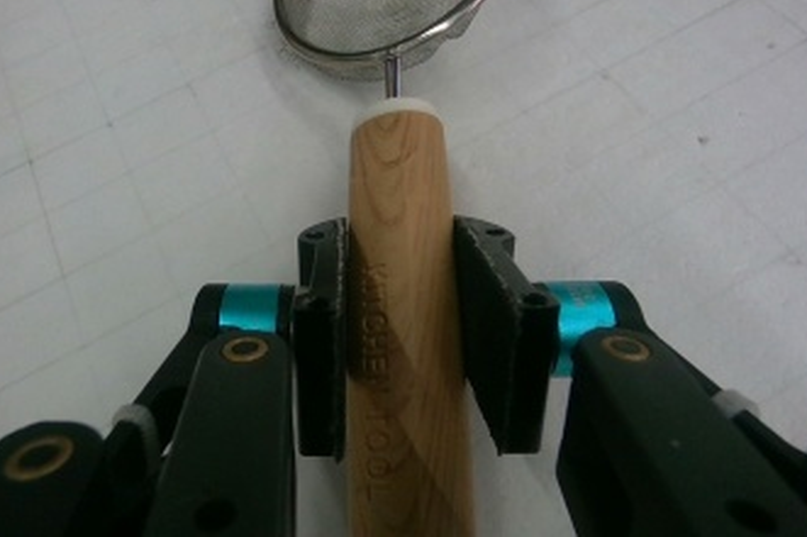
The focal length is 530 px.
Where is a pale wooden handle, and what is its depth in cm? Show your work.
Pixel: (403, 306)
Edges: (360, 321), (457, 317)
Size in pixels = sqrt((457 - 360)^2 + (321 - 317)^2) = 97 px
Actual size ≈ 1.6 cm
Depth = focal length * actual size / size in pixels = 530 * 1.6 / 97 = 8.7 cm
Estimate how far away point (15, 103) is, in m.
0.16
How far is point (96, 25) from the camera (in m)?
0.17
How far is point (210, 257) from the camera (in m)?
0.13
